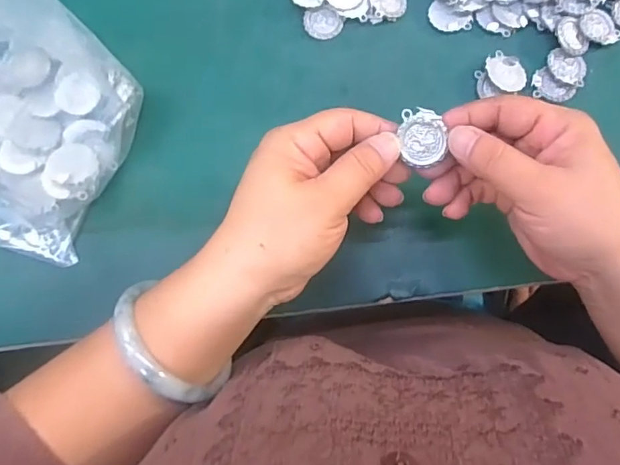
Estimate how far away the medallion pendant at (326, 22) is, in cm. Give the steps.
Edges: (302, 22), (344, 22)
Actual size: about 3.0 cm
Size in pixels = 344 - 302 = 42 px
Focal length: about 510 px
Distance from the camera = focal length * actual size / size in pixels = 510 * 3.0 / 42 = 36.4 cm
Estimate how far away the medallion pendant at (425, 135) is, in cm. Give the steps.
Edges: (421, 108), (421, 170)
Actual size: about 3.2 cm
Size in pixels = 170 - 108 = 62 px
Distance from the camera = focal length * actual size / size in pixels = 510 * 3.2 / 62 = 26.3 cm
